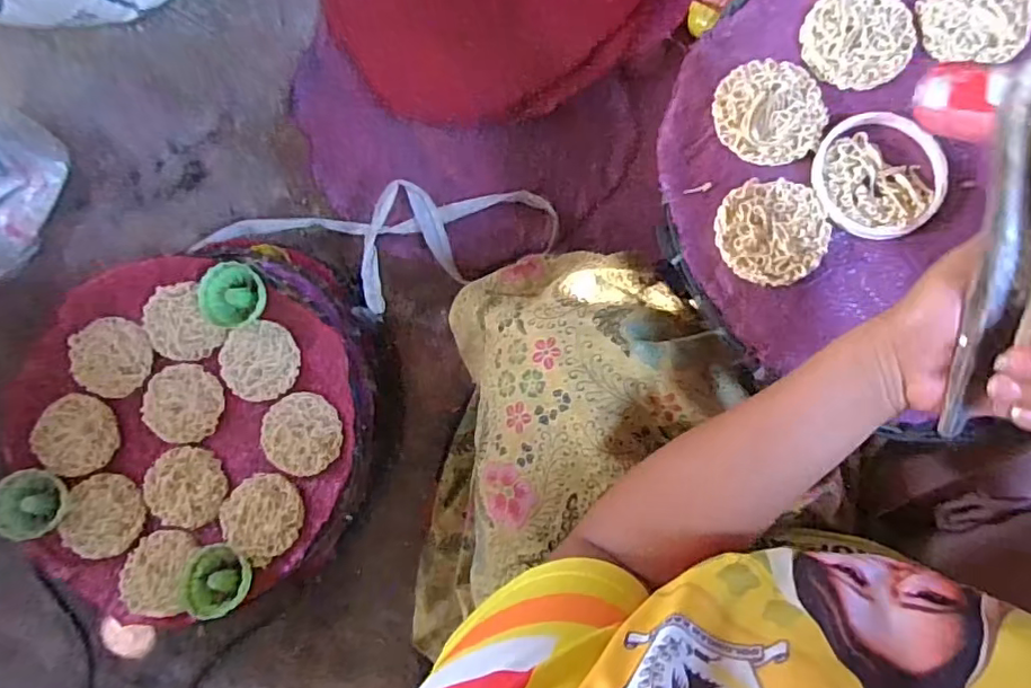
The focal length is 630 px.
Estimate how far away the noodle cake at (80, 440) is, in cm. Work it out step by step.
Edge pixels: (29, 437), (121, 437)
Real size ≈ 8.9 cm
Apparent size = 121 - 29 = 92 px
Depth = focal length * real size / apparent size = 630 * 8.9 / 92 = 60.9 cm
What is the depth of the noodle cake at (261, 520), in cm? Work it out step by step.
Edge pixels: (292, 482), (235, 551)
Real size ≈ 8.4 cm
Apparent size = sqrt((292 - 235)^2 + (551 - 482)^2) = 89 px
Depth = focal length * real size / apparent size = 630 * 8.4 / 89 = 59.5 cm
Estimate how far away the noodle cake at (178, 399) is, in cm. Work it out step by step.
Edge pixels: (141, 404), (225, 404)
Real size ≈ 8.1 cm
Apparent size = 225 - 141 = 84 px
Depth = focal length * real size / apparent size = 630 * 8.1 / 84 = 60.8 cm
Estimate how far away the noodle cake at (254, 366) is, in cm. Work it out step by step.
Edge pixels: (217, 361), (300, 361)
Real size ≈ 8.1 cm
Apparent size = 300 - 217 = 83 px
Depth = focal length * real size / apparent size = 630 * 8.1 / 83 = 61.5 cm
